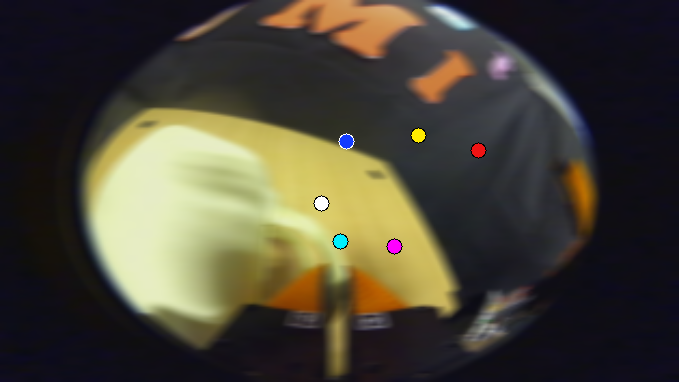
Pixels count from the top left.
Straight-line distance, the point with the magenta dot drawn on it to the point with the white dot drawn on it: 25.1 cm.
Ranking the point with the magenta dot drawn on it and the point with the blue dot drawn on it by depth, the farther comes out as the point with the blue dot drawn on it.
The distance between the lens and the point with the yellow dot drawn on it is 64.8 cm.
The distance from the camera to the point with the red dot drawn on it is 69.4 cm.
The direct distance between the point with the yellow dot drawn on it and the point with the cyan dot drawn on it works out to 61.1 cm.
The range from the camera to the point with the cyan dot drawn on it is 36.6 cm.
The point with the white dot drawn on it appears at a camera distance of 42.4 cm.
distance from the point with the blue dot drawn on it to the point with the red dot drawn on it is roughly 77.0 cm
